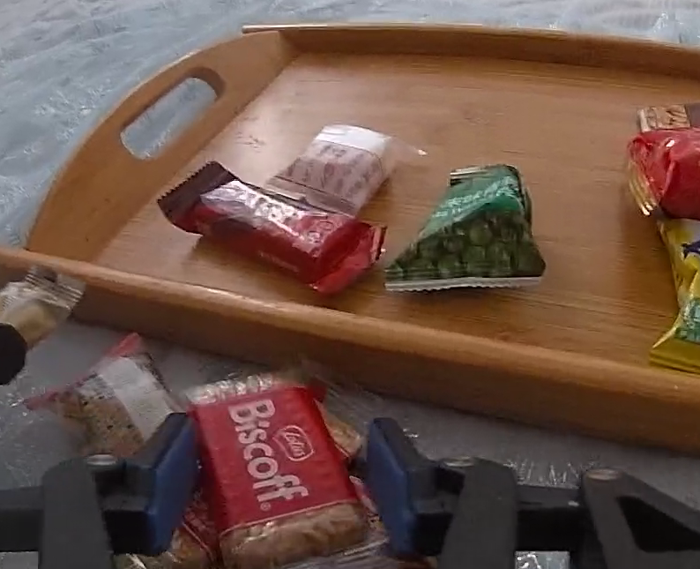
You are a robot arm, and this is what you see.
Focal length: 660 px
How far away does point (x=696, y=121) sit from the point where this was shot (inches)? 10.3 in
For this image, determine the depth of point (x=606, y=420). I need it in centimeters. 16.4 cm
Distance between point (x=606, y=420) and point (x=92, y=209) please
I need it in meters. 0.221 m
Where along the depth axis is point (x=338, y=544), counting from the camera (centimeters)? 12.3 cm
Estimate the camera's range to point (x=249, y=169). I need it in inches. 11.8 in
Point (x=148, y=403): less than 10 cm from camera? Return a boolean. false
